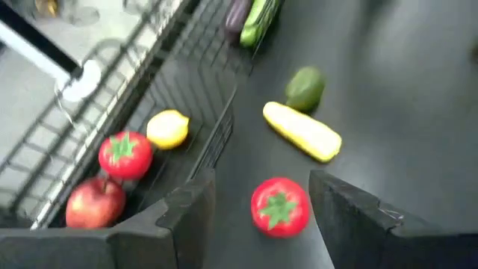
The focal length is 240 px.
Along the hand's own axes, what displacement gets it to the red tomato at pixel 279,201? 3.2 cm to the right / 10.2 cm down / 12.9 cm forward
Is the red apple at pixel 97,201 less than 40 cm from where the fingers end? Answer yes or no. yes
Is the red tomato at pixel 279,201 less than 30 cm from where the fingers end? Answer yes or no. yes
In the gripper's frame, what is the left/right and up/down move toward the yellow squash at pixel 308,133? 7.8 cm to the right / 5.0 cm down
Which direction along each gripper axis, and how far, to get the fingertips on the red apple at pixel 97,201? 19.4 cm to the left / 12.7 cm down / 16.3 cm forward
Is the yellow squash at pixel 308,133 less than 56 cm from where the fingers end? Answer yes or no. yes
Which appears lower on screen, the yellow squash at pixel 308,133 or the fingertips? the fingertips
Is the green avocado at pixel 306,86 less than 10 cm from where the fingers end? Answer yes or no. no
